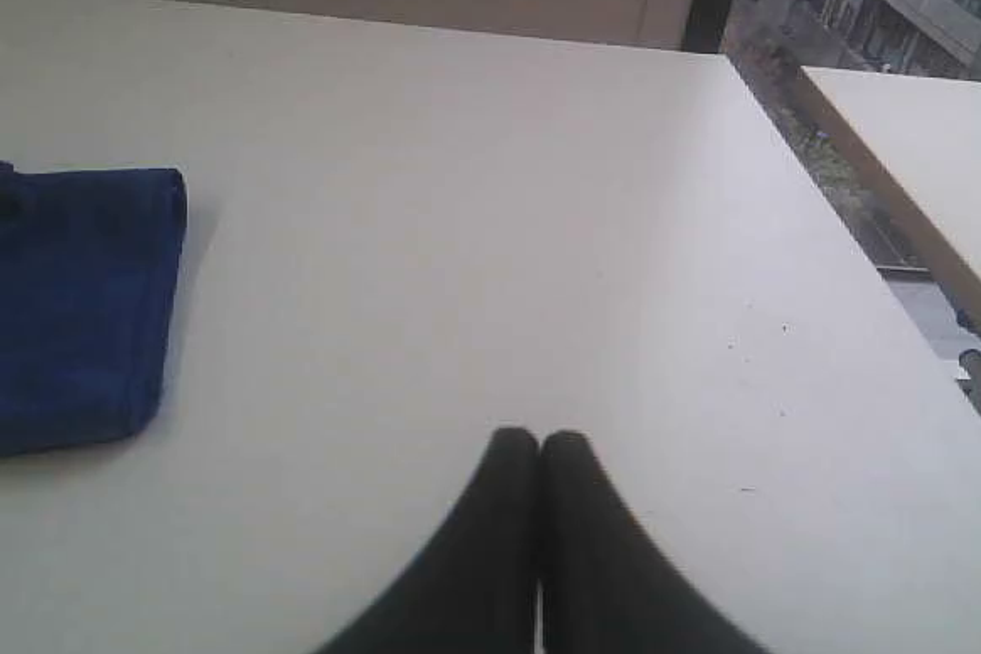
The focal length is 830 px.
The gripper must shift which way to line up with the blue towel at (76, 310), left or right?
left

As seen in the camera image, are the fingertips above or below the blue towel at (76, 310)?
below

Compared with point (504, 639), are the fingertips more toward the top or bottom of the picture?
top

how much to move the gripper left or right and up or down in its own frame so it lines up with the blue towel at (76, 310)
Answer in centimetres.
left 18.3, down 6.0

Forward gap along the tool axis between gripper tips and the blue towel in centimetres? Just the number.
21.2

